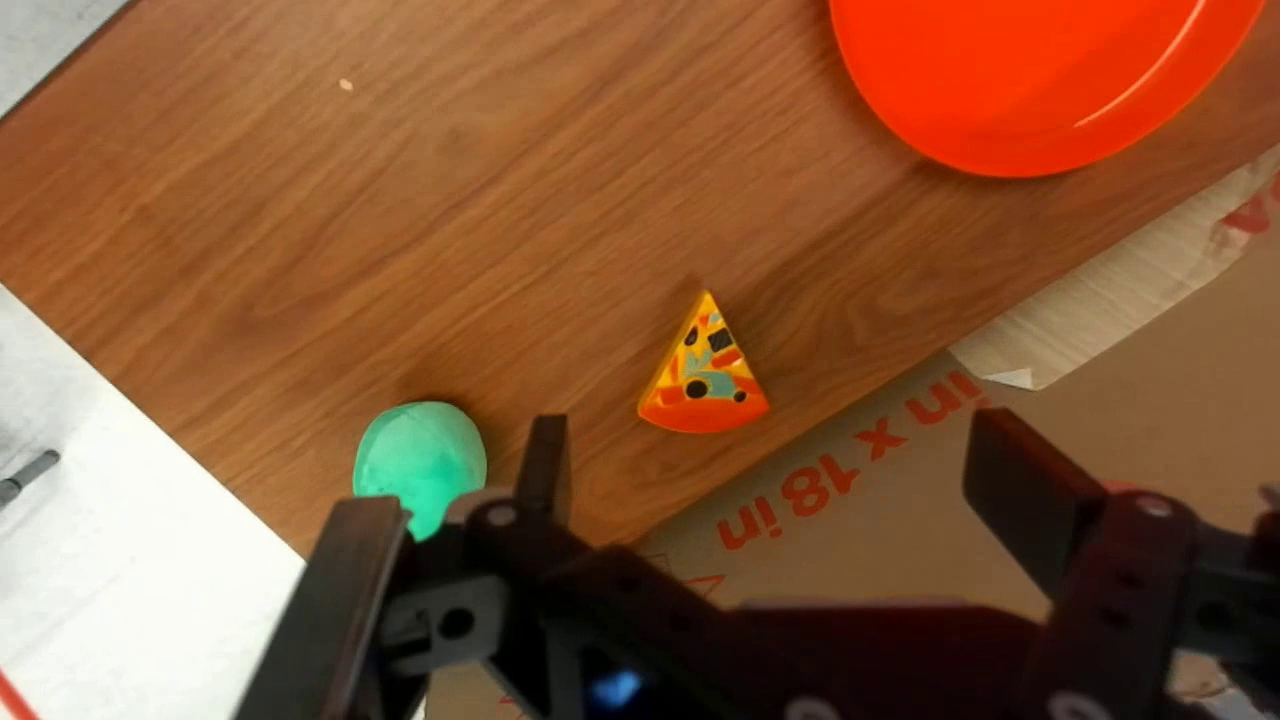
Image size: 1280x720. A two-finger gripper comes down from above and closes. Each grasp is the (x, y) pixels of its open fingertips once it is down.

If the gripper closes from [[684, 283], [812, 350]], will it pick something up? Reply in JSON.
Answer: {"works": false, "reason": "slips"}

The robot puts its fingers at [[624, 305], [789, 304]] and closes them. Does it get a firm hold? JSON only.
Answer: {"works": false, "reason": "slips"}

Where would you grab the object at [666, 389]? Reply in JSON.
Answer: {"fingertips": [[617, 409], [771, 355]]}

